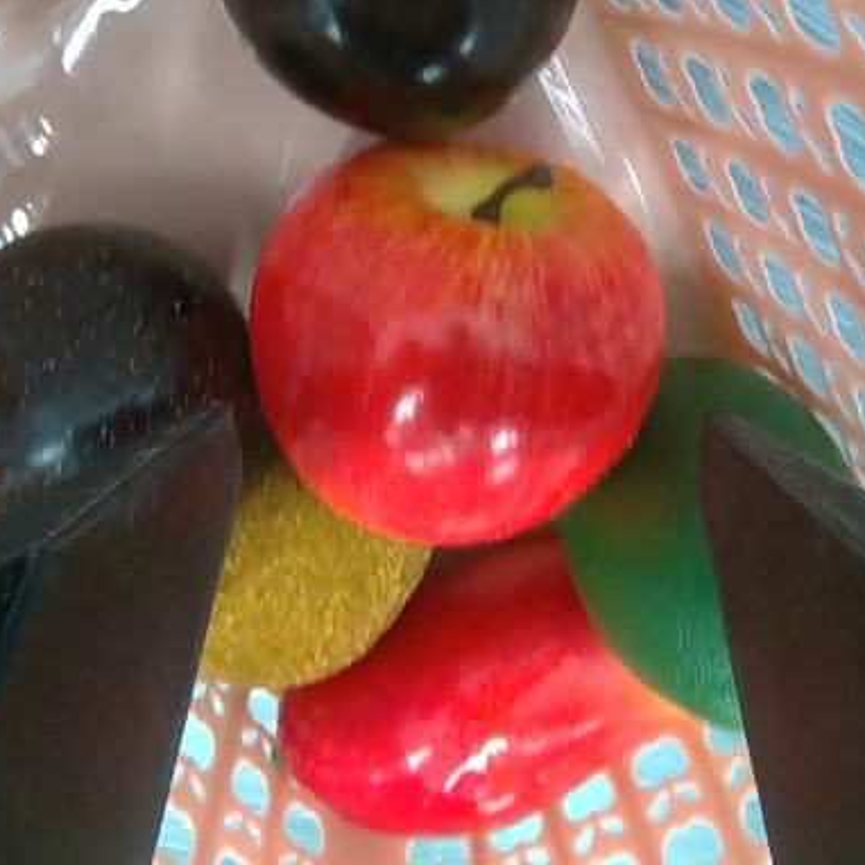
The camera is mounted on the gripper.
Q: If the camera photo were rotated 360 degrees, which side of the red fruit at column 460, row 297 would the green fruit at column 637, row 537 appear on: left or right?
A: right
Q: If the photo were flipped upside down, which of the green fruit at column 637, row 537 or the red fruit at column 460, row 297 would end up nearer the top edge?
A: the green fruit
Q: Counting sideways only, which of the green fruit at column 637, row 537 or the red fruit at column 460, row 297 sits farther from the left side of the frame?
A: the green fruit
